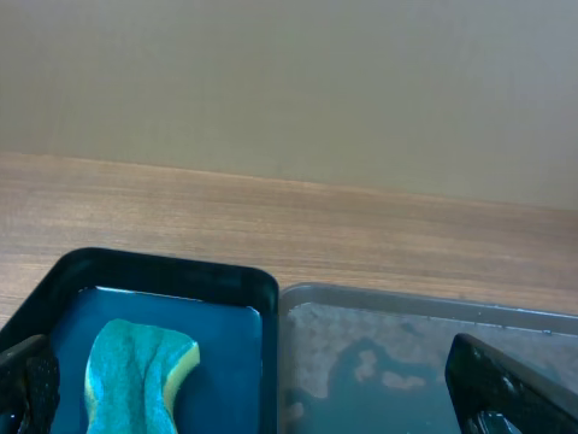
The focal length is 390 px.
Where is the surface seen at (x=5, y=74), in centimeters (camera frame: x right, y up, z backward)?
(-38.5, 19.5, -49.5)

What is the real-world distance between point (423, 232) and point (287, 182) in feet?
0.688

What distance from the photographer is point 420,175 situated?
64.2 centimetres

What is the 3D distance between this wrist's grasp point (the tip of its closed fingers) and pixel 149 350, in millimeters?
188

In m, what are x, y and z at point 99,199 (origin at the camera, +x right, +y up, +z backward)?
(-0.241, 0.022, -0.477)

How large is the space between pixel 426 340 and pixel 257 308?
0.154 meters

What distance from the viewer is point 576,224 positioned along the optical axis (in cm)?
65.1

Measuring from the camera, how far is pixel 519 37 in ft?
1.813

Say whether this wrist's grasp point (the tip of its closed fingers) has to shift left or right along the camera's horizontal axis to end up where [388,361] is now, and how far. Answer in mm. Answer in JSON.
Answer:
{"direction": "right", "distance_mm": 91}

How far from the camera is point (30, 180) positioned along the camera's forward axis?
1.610ft

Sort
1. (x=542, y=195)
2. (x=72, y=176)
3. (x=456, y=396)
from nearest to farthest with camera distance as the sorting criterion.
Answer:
(x=456, y=396)
(x=72, y=176)
(x=542, y=195)

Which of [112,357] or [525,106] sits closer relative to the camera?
[112,357]

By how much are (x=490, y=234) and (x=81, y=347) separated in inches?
20.89

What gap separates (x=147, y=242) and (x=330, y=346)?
0.222 m

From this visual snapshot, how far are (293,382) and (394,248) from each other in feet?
0.824

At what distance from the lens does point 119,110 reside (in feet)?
1.764

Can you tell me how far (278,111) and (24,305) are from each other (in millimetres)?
412

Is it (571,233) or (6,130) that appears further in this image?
(571,233)

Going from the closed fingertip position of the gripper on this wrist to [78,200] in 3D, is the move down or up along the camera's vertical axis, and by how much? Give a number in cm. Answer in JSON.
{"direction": "up", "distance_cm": 5.4}

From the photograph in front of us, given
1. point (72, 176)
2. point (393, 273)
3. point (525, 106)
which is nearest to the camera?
point (393, 273)

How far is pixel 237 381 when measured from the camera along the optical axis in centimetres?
28.4

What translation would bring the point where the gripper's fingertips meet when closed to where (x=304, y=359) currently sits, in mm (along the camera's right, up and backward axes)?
(21, -80, -219)

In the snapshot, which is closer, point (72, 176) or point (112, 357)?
point (112, 357)

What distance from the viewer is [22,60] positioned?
489 millimetres

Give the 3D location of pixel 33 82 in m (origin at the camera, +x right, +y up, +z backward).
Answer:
(-0.351, 0.185, -0.505)

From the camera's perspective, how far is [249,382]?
0.285m

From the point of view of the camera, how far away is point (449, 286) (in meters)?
0.443
